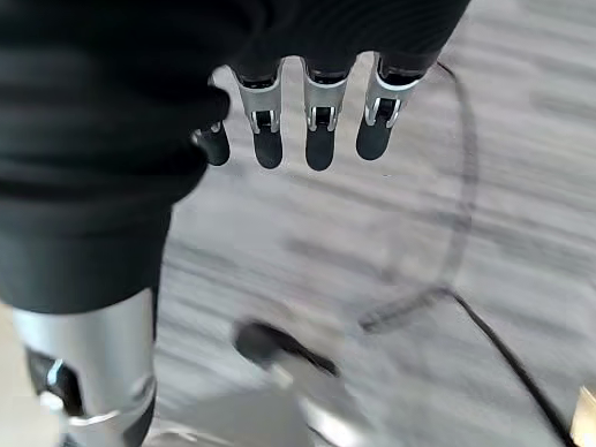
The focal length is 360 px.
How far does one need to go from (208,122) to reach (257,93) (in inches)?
3.36

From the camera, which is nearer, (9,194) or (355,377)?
(9,194)

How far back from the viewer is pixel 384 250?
1.980 ft

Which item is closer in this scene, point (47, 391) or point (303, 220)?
point (47, 391)

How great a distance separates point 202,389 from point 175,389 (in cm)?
4.6

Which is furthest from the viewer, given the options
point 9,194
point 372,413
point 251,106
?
point 372,413

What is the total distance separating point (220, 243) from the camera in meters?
0.623

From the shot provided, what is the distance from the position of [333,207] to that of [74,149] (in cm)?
58.0

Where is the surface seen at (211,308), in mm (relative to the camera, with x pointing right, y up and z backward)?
(-146, -143, -604)

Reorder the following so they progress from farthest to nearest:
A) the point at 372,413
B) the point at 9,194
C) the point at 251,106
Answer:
the point at 372,413, the point at 251,106, the point at 9,194

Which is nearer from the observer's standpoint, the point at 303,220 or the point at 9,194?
the point at 9,194

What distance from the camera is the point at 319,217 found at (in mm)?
619

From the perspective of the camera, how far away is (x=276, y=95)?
5.88 inches

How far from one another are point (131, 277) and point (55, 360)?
0.020 meters

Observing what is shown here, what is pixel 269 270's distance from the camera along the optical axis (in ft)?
1.992

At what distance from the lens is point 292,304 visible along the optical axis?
593 mm

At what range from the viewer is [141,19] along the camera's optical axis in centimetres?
4.5

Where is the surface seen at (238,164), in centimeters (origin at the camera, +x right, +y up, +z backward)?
(-10.6, 10.3, -64.7)

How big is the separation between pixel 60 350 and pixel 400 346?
576 millimetres

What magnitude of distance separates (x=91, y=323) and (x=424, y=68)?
0.345 feet

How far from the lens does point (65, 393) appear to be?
0.215 feet

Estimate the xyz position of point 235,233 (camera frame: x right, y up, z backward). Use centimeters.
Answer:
(-10.7, -1.7, -62.4)

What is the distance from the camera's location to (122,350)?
6.7 centimetres
